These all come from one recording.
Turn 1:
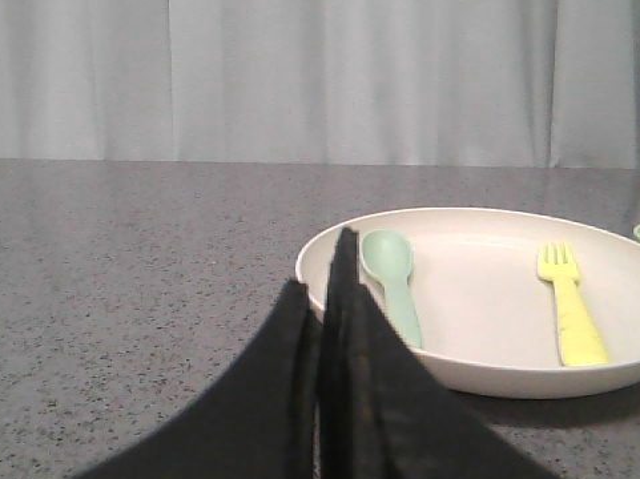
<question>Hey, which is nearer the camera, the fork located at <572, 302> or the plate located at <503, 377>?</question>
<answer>the plate</answer>
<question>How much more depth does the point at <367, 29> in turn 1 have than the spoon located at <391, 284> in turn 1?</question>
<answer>about 31.8 centimetres</answer>
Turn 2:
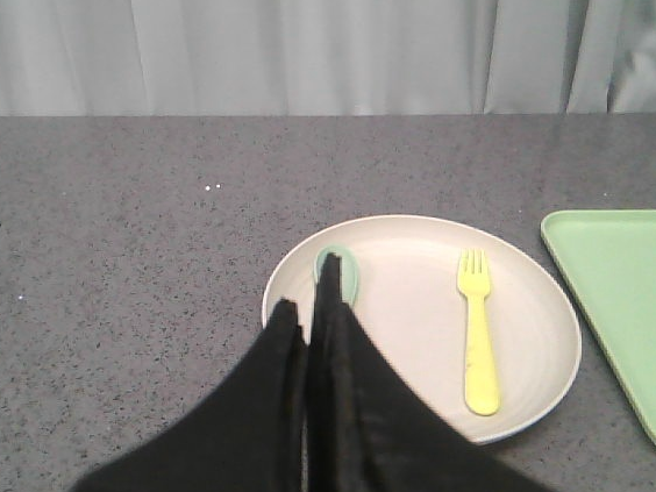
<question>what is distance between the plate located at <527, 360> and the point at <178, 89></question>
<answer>about 53.6 centimetres</answer>
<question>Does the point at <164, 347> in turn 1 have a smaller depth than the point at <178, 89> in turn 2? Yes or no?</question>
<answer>yes</answer>
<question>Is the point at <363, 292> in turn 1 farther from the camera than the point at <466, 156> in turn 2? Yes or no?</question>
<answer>no</answer>
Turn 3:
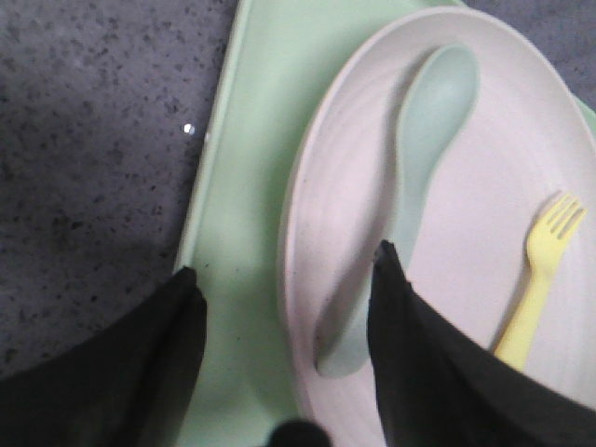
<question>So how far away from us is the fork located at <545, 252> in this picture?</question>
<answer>about 24.9 centimetres</answer>
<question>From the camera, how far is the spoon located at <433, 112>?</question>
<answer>about 20.2 centimetres</answer>
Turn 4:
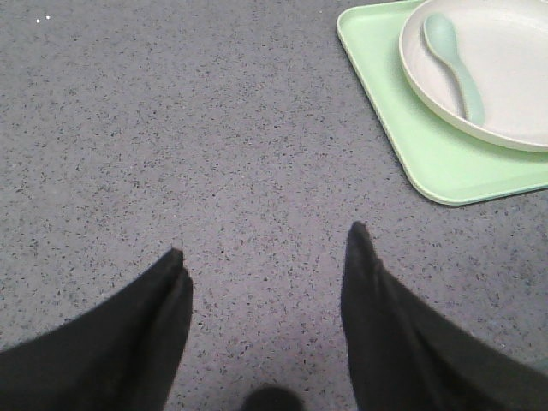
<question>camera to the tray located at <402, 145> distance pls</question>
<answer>about 38.2 centimetres</answer>
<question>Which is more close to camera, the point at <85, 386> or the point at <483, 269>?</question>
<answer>the point at <85, 386></answer>
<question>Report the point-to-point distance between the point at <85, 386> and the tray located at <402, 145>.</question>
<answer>about 35.7 centimetres</answer>
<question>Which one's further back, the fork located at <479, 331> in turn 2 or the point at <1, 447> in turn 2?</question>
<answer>the fork located at <479, 331> in turn 2</answer>
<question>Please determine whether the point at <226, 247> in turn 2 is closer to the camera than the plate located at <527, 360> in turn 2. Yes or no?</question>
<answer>no</answer>
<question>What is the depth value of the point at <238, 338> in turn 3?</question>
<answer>about 15.0 centimetres</answer>
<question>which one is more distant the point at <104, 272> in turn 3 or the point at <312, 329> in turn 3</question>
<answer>the point at <312, 329> in turn 3</answer>
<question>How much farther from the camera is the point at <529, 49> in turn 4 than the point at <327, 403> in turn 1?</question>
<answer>35.8 centimetres</answer>
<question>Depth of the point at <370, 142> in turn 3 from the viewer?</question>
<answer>about 19.2 centimetres</answer>
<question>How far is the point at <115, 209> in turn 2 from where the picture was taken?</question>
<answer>about 57.2 centimetres</answer>
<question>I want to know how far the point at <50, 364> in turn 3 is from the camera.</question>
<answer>about 7.2 centimetres</answer>
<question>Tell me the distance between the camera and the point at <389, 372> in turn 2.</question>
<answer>about 8.8 centimetres</answer>
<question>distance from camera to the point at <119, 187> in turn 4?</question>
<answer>about 35.5 centimetres</answer>
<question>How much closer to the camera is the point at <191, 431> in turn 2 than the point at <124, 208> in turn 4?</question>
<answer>27.6 centimetres</answer>
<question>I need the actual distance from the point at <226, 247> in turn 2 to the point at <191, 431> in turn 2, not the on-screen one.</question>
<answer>about 46.2 centimetres</answer>
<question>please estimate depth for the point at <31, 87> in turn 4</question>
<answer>about 41.9 centimetres</answer>
